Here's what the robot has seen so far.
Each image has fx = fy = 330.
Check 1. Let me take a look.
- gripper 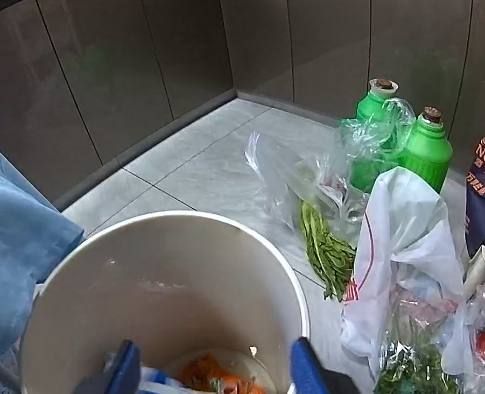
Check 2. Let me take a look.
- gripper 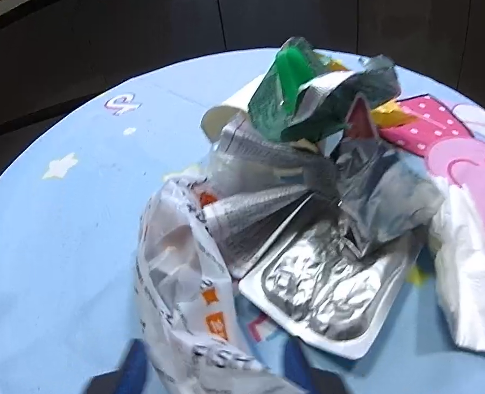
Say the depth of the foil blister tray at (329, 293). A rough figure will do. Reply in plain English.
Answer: The estimated depth of the foil blister tray at (329, 293) from the camera is 143 mm.
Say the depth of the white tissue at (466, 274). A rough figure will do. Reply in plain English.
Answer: From the viewpoint of this photo, the white tissue at (466, 274) is 139 mm away.
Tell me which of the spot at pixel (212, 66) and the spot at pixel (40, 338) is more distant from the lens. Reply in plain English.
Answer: As for the spot at pixel (212, 66) and the spot at pixel (40, 338), the farther away is the spot at pixel (212, 66).
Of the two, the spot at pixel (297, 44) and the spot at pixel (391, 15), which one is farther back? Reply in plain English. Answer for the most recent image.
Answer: Of the pair the spot at pixel (297, 44) and the spot at pixel (391, 15), the one farther out is the spot at pixel (391, 15).
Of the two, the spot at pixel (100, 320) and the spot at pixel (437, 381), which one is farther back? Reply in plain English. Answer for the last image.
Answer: Of the spot at pixel (100, 320) and the spot at pixel (437, 381), the one with the larger depth is the spot at pixel (100, 320).
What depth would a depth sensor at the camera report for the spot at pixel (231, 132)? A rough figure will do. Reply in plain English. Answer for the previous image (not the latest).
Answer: The depth of the spot at pixel (231, 132) is 1274 mm.
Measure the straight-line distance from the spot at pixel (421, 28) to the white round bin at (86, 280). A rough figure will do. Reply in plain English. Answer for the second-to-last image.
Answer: A string stretched from the spot at pixel (421, 28) to the white round bin at (86, 280) would measure 1015 mm.
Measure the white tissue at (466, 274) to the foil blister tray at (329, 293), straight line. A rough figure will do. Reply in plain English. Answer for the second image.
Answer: Measured in 3D, the distance from the white tissue at (466, 274) to the foil blister tray at (329, 293) is 76 mm.
